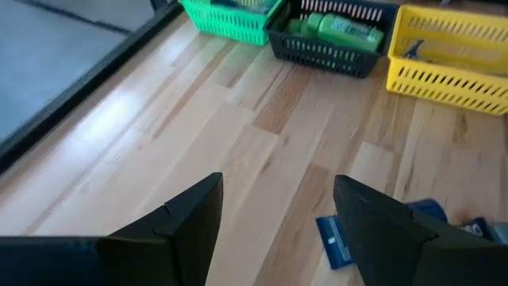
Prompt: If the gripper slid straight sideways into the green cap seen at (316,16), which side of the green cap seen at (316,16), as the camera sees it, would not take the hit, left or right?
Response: right

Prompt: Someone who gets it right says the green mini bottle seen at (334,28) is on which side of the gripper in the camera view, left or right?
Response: right

